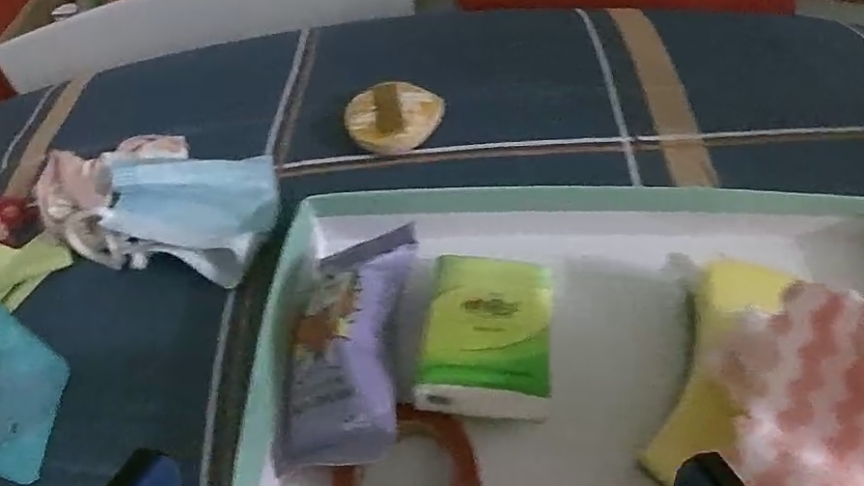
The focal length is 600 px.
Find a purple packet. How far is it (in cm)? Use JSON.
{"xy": [343, 361], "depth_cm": 20.8}
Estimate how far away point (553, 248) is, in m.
0.268
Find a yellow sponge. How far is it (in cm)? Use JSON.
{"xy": [701, 315], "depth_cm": 21.7}
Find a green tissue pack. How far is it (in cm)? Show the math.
Location: (488, 338)
Endpoints: (422, 333), (549, 342)
Apparent size = √((549 - 422)² + (342 - 333)²) = 127 px
Real size ≈ 4.6 cm
Depth = focal length · real size / apparent size = 600 · 4.6 / 127 = 21.7 cm
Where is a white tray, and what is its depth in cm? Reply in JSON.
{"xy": [604, 202], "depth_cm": 25.3}
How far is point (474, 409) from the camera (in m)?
0.211
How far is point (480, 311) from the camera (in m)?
0.222
